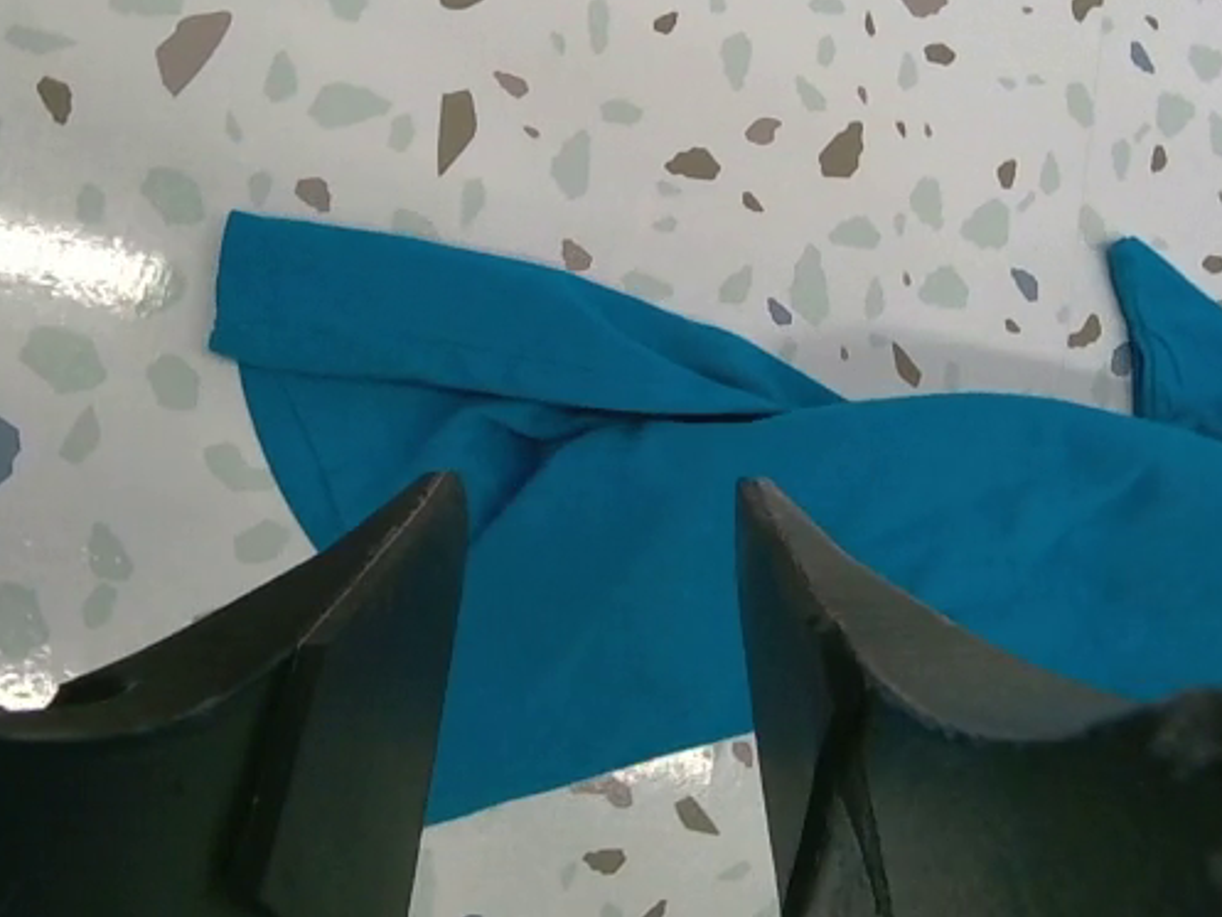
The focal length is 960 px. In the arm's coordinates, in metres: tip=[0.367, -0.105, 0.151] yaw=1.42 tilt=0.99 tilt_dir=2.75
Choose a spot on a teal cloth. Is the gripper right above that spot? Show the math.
Teal cloth: pixel (1151, 551)
Going straight down, the gripper lands at: (444, 466)
Offset right in the image ≈ 0.212 m
Offset up in the image ≈ -0.026 m
Image right, in the arm's axes = (cos(yaw), sin(yaw)) = (cos(1.42), sin(1.42)) = (0.150, 0.989)
Image up, in the arm's axes = (-sin(yaw), cos(yaw)) = (-0.989, 0.150)
Move = offset right × image right + offset up × image up = 0.212 × (0.150, 0.989) + (-0.026) × (-0.989, 0.150) = (0.058, 0.206) m
New position = tip + move = (0.367, -0.105) + (0.058, 0.206) = (0.425, 0.101) m
Length of the move = √(0.058² + 0.206²) = 0.214 m
Lined up (within 0.02 m)? 0.214 ≥ 0.02, so no
